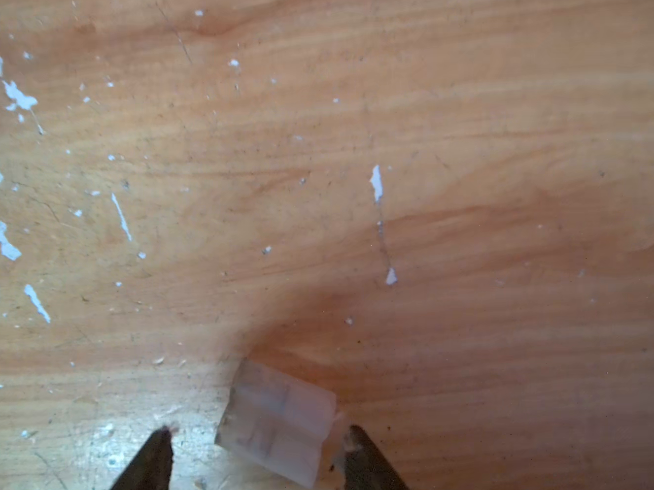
<question>Give me the direct distance from the surface at (107, 421) to the surface at (204, 313). Report lengths in inches. A rough figure will do. Number only.</question>
<answer>2</answer>
<question>Can you estimate how far the surface at (167, 155) is from the surface at (565, 246)? Report lengths in inches. A rough figure will do. Number only.</question>
<answer>6</answer>
<question>What's the z-distance of the surface at (200, 306) from the camera? Report lengths in inches. A rough figure will do. Number only.</question>
<answer>5</answer>
